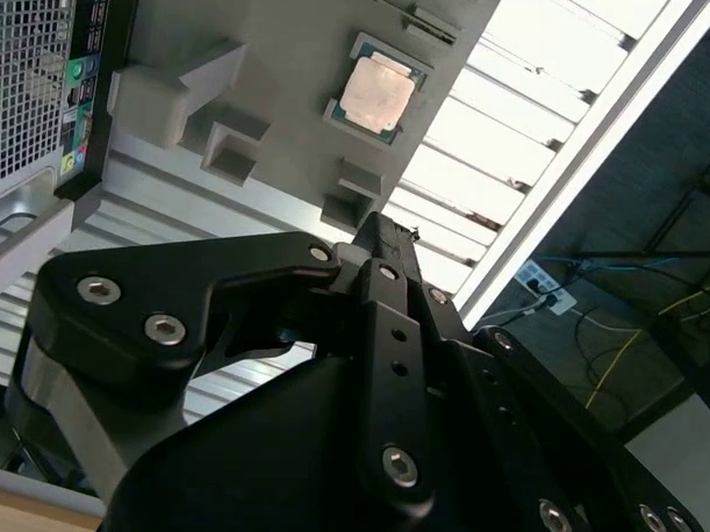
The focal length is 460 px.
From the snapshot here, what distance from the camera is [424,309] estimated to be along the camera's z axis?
0.386 feet

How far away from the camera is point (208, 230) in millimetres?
402

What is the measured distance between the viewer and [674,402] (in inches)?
62.92

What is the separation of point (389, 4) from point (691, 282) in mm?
1445

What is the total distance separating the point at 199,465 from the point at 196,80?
8.99 inches

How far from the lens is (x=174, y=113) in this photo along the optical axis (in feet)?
0.675

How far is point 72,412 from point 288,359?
412 mm

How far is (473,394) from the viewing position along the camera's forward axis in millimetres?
86

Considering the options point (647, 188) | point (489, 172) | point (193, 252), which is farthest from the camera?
point (647, 188)

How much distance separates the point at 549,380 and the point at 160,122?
7.48 inches

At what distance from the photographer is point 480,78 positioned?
1.073 feet

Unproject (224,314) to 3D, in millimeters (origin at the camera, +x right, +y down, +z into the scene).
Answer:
(-27, 10, 94)

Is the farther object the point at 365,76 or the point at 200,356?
the point at 365,76

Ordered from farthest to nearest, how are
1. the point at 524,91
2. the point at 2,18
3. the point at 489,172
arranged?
the point at 489,172, the point at 524,91, the point at 2,18

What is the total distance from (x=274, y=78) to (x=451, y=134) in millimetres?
137

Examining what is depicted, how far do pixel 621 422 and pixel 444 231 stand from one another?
1.693 metres

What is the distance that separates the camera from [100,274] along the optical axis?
0.075 metres

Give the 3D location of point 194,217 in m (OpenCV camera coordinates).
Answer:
(-0.138, -0.042, 0.394)

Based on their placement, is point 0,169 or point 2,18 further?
point 0,169

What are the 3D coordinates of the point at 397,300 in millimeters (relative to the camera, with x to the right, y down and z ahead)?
(10, 8, 110)

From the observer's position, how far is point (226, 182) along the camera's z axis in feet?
1.234

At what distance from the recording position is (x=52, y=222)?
1.014 ft

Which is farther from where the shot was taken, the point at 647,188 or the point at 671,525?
the point at 647,188
